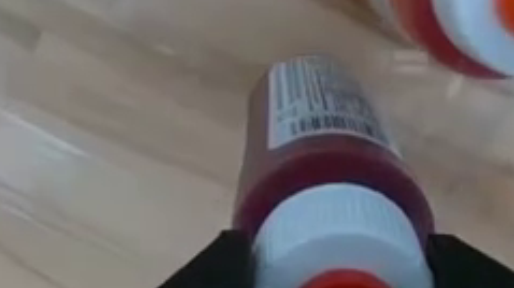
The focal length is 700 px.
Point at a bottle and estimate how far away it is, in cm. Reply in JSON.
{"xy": [332, 211], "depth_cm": 10.0}
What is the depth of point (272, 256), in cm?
9.8
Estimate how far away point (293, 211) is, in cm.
10.3
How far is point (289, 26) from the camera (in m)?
0.205
